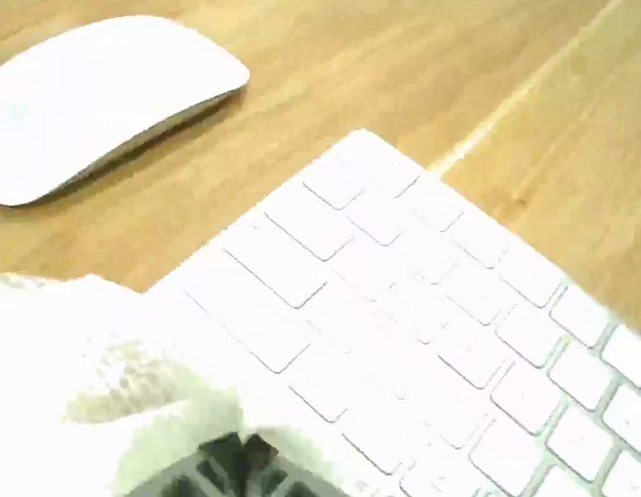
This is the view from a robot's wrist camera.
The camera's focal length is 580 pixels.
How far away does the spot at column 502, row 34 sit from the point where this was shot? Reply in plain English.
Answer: The distance between the lens and the spot at column 502, row 34 is 29 centimetres.
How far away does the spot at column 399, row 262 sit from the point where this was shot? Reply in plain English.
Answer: The distance between the lens and the spot at column 399, row 262 is 18 centimetres.
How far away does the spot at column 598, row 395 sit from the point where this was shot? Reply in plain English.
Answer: The distance between the lens and the spot at column 598, row 395 is 17 centimetres.
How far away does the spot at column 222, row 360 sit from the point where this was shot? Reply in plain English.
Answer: The distance between the lens and the spot at column 222, row 360 is 15 centimetres.
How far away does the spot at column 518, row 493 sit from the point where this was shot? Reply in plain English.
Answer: The distance between the lens and the spot at column 518, row 493 is 14 centimetres.
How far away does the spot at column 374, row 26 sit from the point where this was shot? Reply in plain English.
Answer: The distance between the lens and the spot at column 374, row 26 is 27 centimetres.
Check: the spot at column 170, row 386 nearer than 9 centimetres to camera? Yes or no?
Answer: No.
